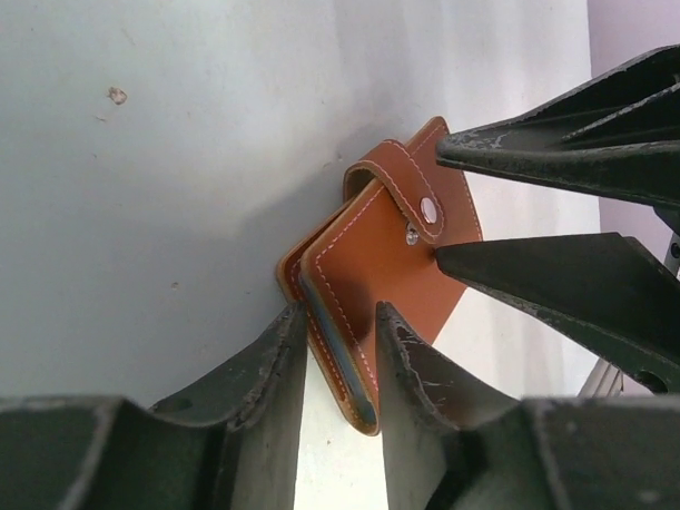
Operator: fingertips to the wallet at x=361, y=263 under 0.028m? Reply YES or NO.
Robot: YES
